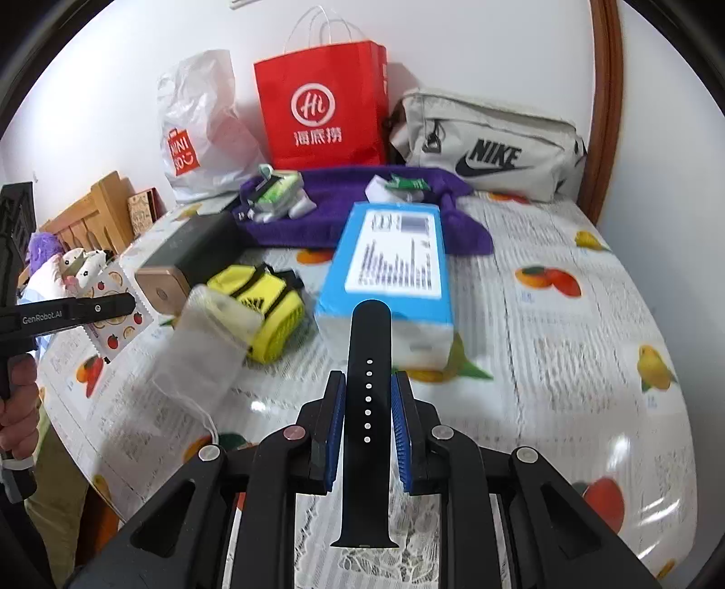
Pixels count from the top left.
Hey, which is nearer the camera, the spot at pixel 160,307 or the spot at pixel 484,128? The spot at pixel 160,307, I think.
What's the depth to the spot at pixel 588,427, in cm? 14.7 centimeters, roughly.
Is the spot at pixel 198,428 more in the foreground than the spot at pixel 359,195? Yes.
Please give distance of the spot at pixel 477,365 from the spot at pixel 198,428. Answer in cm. Close to 22.2 centimeters.
